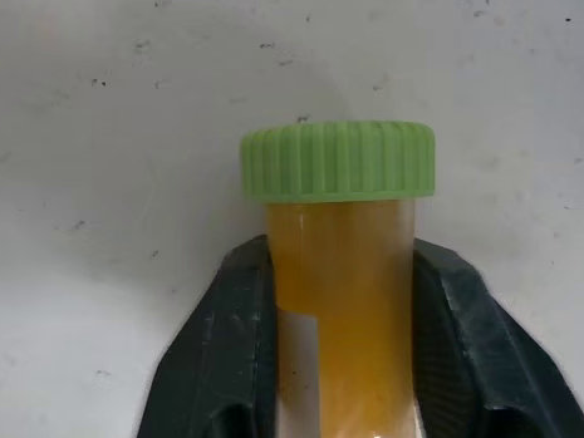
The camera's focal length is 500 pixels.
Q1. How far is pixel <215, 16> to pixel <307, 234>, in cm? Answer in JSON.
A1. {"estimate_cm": 5.0}

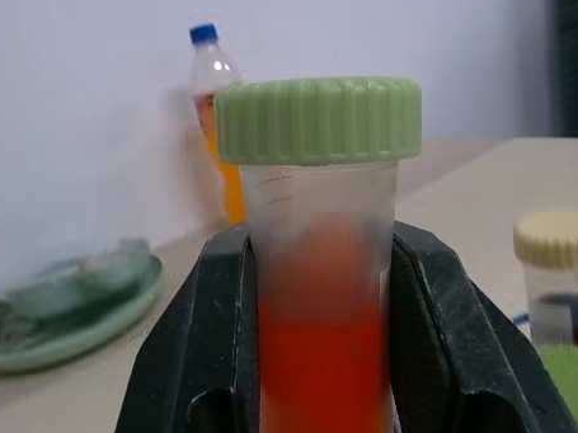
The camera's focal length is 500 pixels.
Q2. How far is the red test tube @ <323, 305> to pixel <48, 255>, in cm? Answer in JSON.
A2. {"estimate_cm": 53.9}

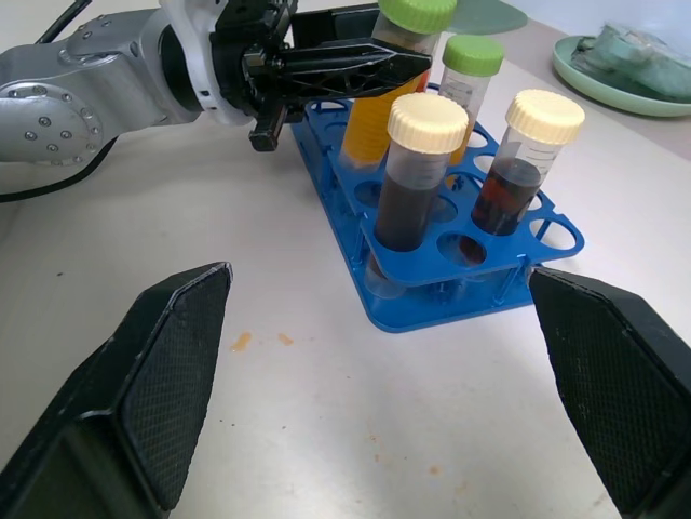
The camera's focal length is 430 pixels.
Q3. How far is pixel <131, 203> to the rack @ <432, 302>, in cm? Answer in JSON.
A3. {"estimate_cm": 21.3}

